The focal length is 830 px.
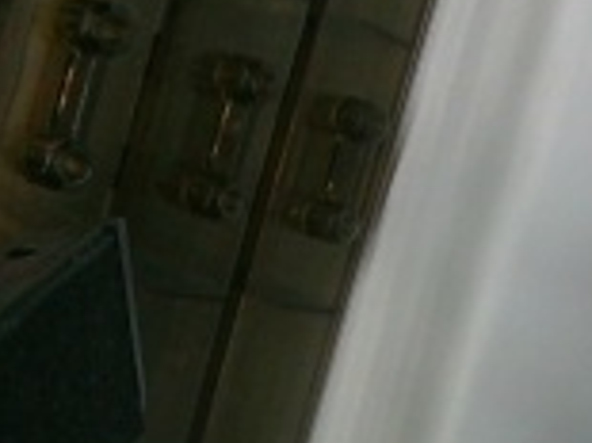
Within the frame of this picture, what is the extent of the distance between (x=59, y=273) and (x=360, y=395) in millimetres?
141

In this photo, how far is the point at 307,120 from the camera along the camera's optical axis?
7.79 inches

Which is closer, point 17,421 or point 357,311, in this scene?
point 17,421

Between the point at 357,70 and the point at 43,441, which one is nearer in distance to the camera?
the point at 43,441

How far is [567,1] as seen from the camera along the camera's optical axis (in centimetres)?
18.4

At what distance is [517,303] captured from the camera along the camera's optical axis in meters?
0.18

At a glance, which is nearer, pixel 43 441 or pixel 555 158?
pixel 43 441

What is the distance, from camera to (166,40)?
0.559 ft

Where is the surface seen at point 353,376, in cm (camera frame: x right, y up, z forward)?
(1.5, -4.0, 21.6)

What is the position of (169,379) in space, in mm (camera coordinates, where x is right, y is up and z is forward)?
(-26, -35, 192)

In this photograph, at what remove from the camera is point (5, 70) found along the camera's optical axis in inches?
6.12

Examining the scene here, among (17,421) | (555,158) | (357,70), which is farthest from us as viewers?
(357,70)

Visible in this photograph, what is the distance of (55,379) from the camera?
8.2 cm

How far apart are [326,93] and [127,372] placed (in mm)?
118

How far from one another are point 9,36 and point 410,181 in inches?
3.89

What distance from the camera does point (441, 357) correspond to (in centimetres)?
19.6

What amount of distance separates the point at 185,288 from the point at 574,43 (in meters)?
0.10

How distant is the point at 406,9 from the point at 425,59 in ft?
0.04

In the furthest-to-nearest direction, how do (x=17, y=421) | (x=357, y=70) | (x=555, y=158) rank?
(x=357, y=70), (x=555, y=158), (x=17, y=421)

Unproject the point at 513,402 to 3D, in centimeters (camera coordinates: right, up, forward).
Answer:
(4.8, -4.0, 17.9)

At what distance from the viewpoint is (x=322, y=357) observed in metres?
0.22

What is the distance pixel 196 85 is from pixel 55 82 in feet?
0.09

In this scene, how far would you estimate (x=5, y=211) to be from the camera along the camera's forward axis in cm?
16.2
